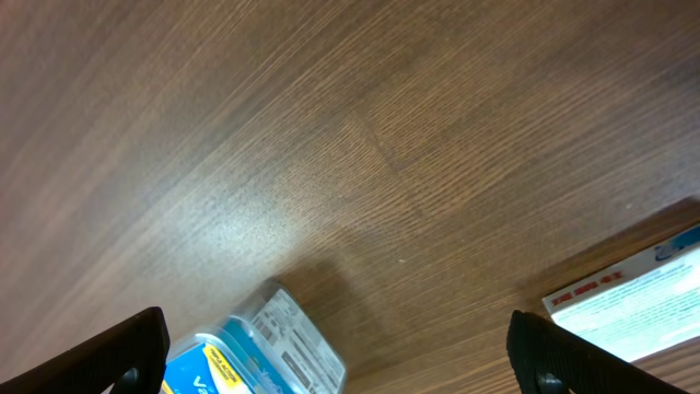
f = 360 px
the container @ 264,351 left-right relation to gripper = left
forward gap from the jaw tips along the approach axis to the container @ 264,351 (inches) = 4.1
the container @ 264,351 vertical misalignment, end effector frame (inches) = down by 5.0
